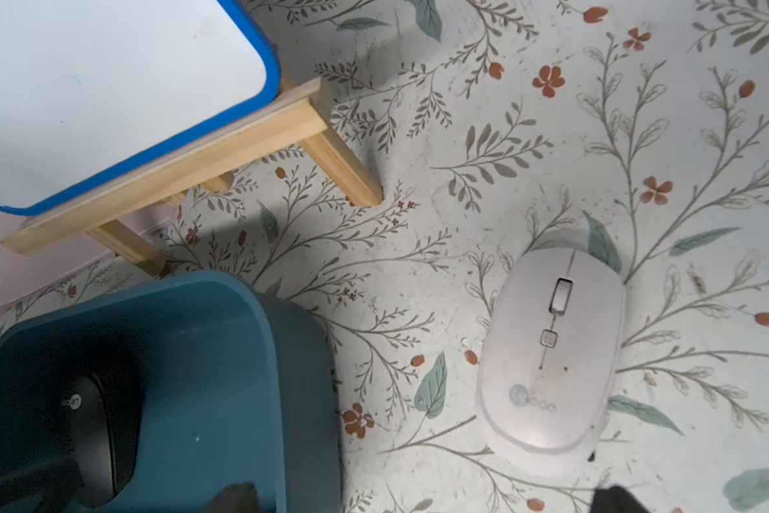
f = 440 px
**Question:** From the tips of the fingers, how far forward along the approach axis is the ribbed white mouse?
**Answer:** 97 mm

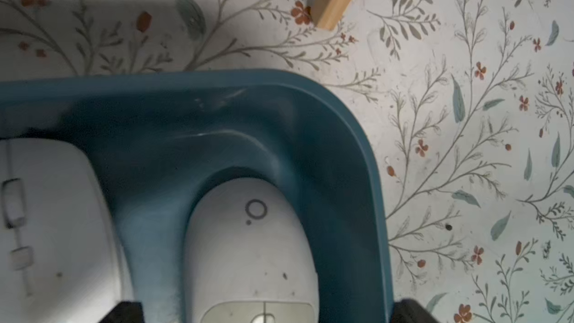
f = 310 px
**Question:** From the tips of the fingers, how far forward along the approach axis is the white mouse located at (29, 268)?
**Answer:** 16 mm

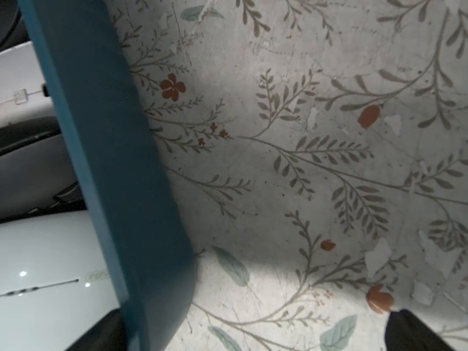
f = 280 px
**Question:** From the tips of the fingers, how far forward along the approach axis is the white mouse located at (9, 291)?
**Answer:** 17 mm

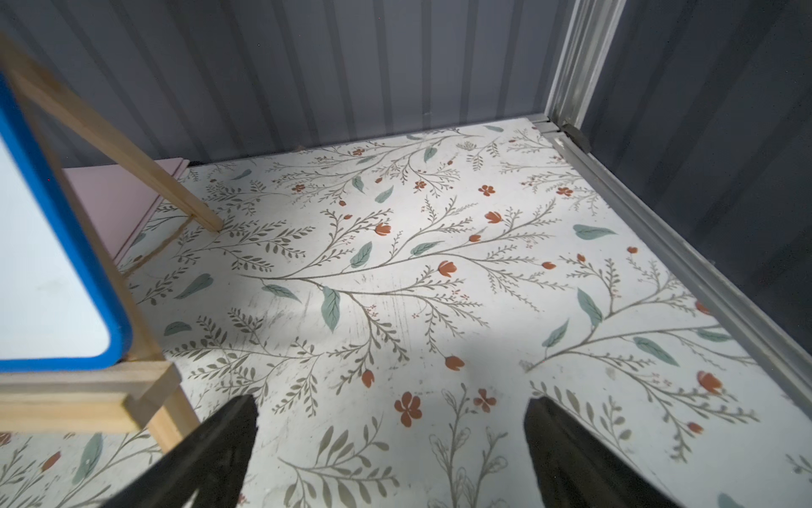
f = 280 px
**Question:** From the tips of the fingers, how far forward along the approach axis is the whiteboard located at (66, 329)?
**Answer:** 19 mm

